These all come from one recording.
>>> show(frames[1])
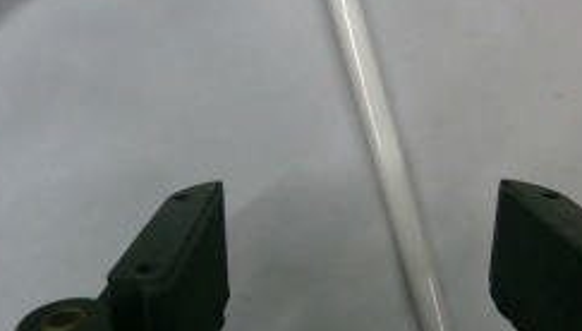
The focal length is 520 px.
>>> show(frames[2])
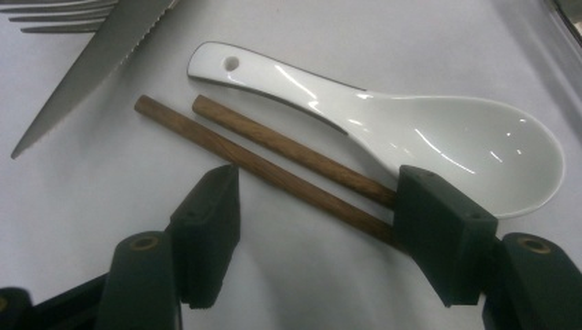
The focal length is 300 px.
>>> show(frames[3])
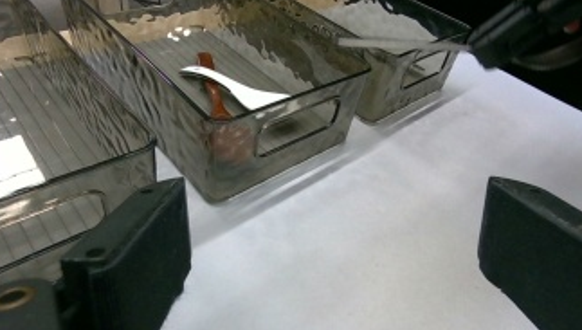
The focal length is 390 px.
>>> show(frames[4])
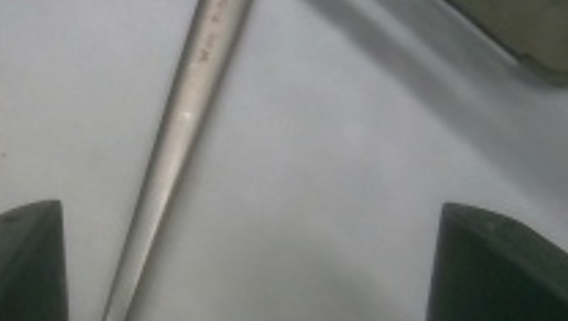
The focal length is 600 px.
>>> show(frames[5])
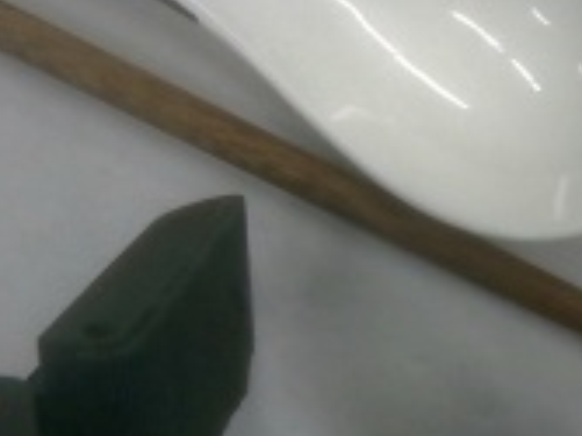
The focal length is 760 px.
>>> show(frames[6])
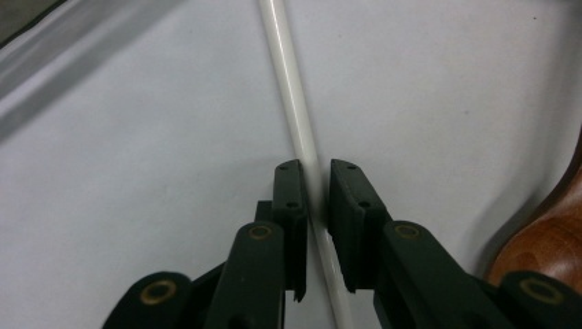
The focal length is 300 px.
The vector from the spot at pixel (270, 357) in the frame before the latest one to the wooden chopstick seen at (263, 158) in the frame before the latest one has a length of three centimetres.
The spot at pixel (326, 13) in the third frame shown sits fifty-seven centimetres from the camera.
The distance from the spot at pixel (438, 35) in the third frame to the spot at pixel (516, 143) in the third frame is fifteen centimetres.
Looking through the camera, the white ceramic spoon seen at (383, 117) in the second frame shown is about eleven centimetres away.
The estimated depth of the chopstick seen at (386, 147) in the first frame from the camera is twelve centimetres.
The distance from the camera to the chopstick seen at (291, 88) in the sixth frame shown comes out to eleven centimetres.
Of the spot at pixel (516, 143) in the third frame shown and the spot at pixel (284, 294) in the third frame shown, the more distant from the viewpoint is the spot at pixel (516, 143) in the third frame shown.
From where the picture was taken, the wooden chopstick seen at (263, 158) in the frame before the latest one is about eleven centimetres away.
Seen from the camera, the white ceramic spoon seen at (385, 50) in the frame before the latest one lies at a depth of ten centimetres.
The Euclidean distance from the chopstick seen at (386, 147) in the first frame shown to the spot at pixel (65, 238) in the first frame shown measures eight centimetres.
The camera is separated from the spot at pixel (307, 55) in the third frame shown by thirty-seven centimetres.
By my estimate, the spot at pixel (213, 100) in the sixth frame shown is eleven centimetres from the camera.
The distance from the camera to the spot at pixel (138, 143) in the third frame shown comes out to twenty-four centimetres.
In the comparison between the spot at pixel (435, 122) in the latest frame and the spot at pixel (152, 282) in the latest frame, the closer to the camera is the spot at pixel (152, 282) in the latest frame.
